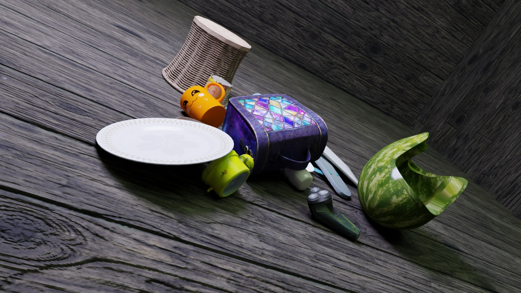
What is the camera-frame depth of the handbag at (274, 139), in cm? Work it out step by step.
Edges: (222, 130), (327, 130)
Real size across the line of sight ≈ 24.6 cm
Apparent size = 327 - 222 = 105 px
Focal length ≈ 370 px
Depth = focal length × real size / apparent size = 370 × 24.6 / 105 = 86.7 cm
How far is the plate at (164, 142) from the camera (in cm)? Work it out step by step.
Edges: (96, 138), (233, 144)
Real size across the line of sight ≈ 25.3 cm
Apparent size = √((233 - 96)² + (144 - 138)²) = 137 px
Depth = focal length × real size / apparent size = 370 × 25.3 / 137 = 68.3 cm
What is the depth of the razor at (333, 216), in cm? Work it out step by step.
Edges: (312, 187), (354, 240)
Real size across the line of sight ≈ 14.9 cm
Apparent size = √((354 - 312)² + (240 - 187)²) = 68 px
Depth = focal length × real size / apparent size = 370 × 14.9 / 68 = 81.1 cm
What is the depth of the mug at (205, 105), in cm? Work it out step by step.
Edges: (180, 106), (223, 106)
Real size across the line of sight ≈ 10.8 cm
Apparent size = 223 - 180 = 43 px
Depth = focal length × real size / apparent size = 370 × 10.8 / 43 = 92.9 cm
